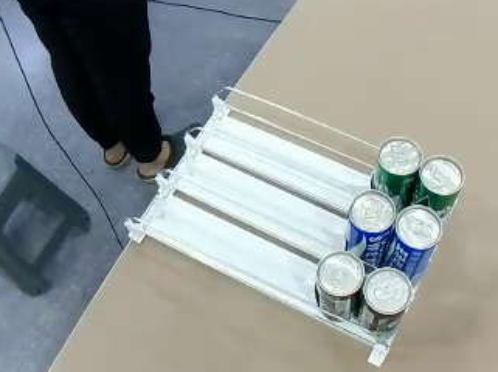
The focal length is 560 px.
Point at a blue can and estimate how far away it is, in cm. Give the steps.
Pixel: (370, 211)
Edges: (348, 226), (391, 232)
Size in pixels = √((391 - 348)² + (232 - 226)²) = 43 px
True size ≈ 4.7 cm
Depth = focal length · true size / size in pixels = 560 · 4.7 / 43 = 61.2 cm
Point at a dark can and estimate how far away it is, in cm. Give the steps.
Pixel: (338, 272)
Edges: (316, 279), (360, 289)
Size in pixels = √((360 - 316)² + (289 - 279)²) = 45 px
True size ≈ 4.8 cm
Depth = focal length · true size / size in pixels = 560 · 4.8 / 45 = 59.7 cm
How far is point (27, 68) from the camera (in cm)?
207.7
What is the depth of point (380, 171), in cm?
62.7
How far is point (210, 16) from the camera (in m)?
2.131
